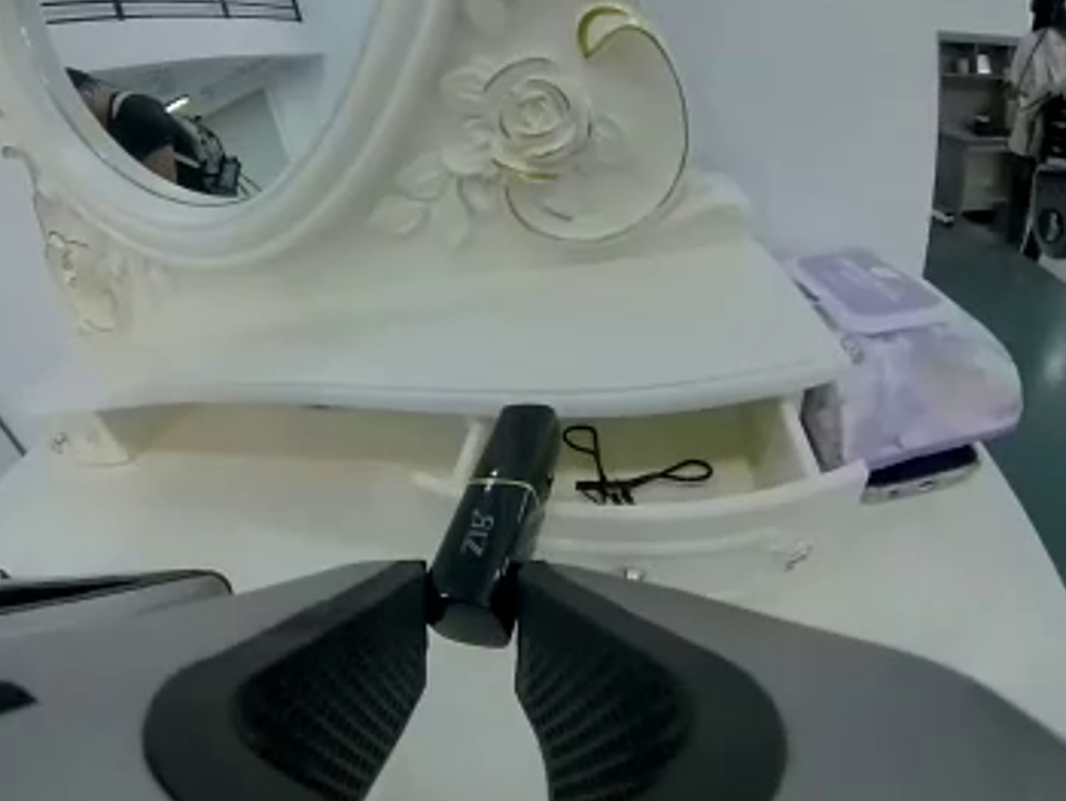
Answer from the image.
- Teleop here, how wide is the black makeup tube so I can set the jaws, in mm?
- Approx. 22 millimetres.
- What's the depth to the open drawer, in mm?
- Approx. 136 millimetres.
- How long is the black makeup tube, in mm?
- Approx. 67 millimetres.
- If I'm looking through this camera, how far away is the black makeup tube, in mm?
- Approx. 116 millimetres.
